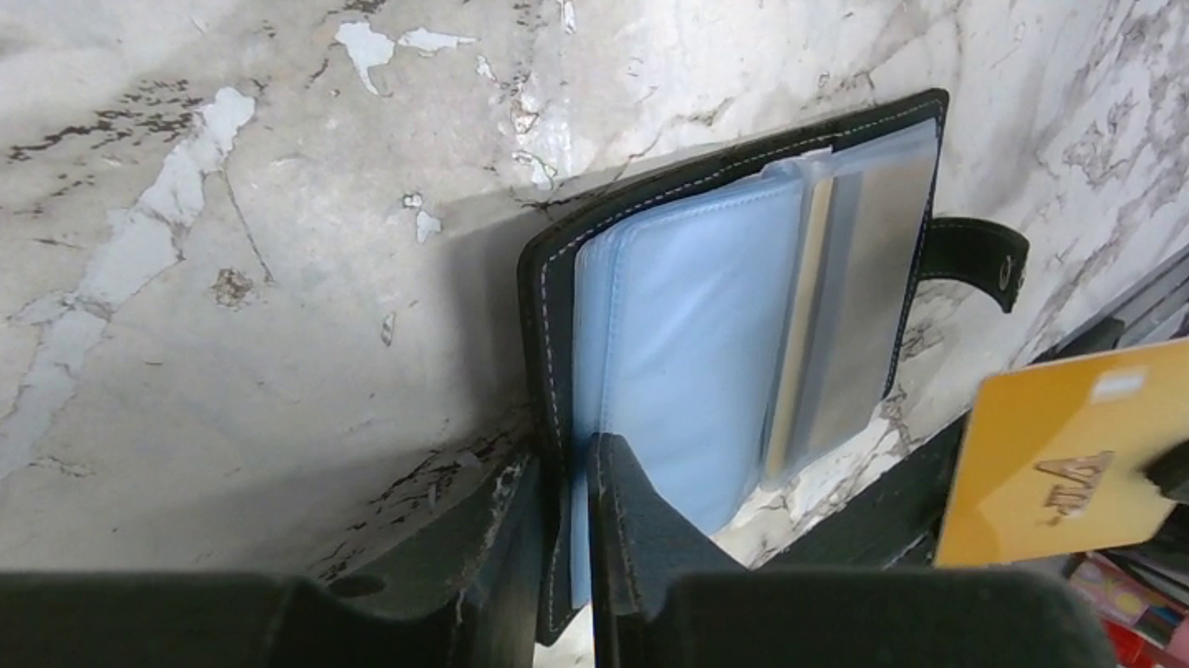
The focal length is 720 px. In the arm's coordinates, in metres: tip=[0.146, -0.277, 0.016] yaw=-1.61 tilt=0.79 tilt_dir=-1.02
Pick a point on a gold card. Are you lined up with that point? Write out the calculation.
Gold card: pixel (1075, 420)
Going straight down, the gripper lands at: (551, 434)
Offset right in the image ≈ 0.073 m
Offset up in the image ≈ 0.010 m
Image right, in the arm's axes = (cos(yaw), sin(yaw)) = (cos(-1.61), sin(-1.61)) = (-0.039, -0.999)
Image up, in the arm's axes = (-sin(yaw), cos(yaw)) = (0.999, -0.039)
Move = offset right × image right + offset up × image up = 0.073 × (-0.039, -0.999) + 0.010 × (0.999, -0.039) = (0.007, -0.073) m
Goal = tip + move = (0.146, -0.277) + (0.007, -0.073) = (0.153, -0.350) m
Distance to move = √(0.007² + (-0.073)²) = 0.073 m
Lined up (within 0.02 m)? 0.073 ≥ 0.02, so no
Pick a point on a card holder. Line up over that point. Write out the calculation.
Card holder: pixel (967, 246)
Going straight down, the gripper lands at: (551, 434)
Offset right in the image ≈ 0.139 m
Offset up in the image ≈ 0.018 m
Image right, in the arm's axes = (cos(yaw), sin(yaw)) = (cos(-1.61), sin(-1.61)) = (-0.039, -0.999)
Image up, in the arm's axes = (-sin(yaw), cos(yaw)) = (0.999, -0.039)
Move = offset right × image right + offset up × image up = 0.139 × (-0.039, -0.999) + 0.018 × (0.999, -0.039) = (0.013, -0.140) m
Goal = tip + move = (0.146, -0.277) + (0.013, -0.140) = (0.159, -0.417) m
Distance to move = √(0.013² + (-0.140)²) = 0.141 m
Lined up before the move (within 0.02 m)? 0.141 ≥ 0.02, so no
